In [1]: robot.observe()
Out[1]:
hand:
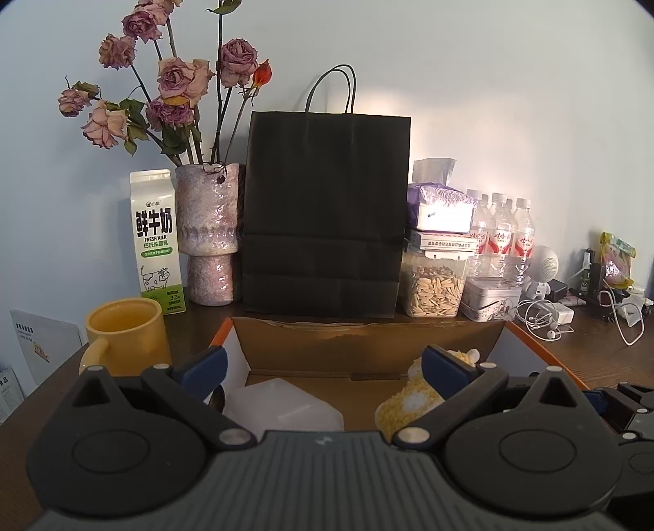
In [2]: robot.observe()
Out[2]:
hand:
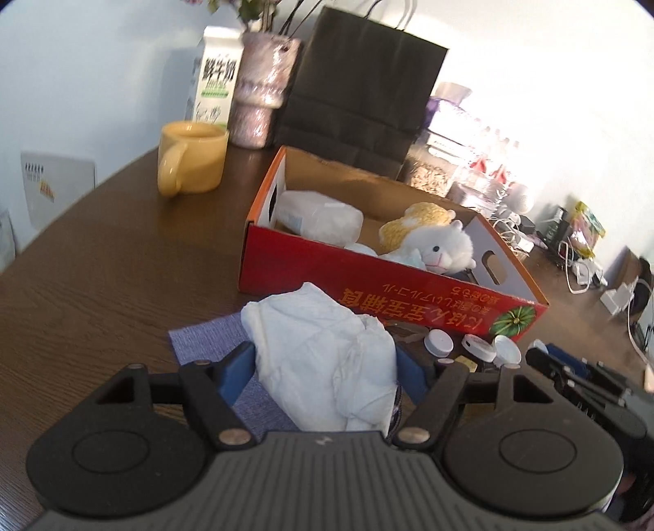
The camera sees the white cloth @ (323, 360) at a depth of 5.1 in.
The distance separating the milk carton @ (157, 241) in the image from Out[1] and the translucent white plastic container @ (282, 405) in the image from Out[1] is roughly 13.2 in.
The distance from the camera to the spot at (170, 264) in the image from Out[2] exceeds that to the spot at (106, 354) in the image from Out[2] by 3.5 in.
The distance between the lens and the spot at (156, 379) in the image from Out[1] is 3.2 in.
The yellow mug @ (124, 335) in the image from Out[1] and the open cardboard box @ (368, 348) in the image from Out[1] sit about 10.0 in from each other.
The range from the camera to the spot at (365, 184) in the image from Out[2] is 16.9 in.
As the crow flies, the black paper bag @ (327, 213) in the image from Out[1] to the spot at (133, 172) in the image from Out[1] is 12.6 in.
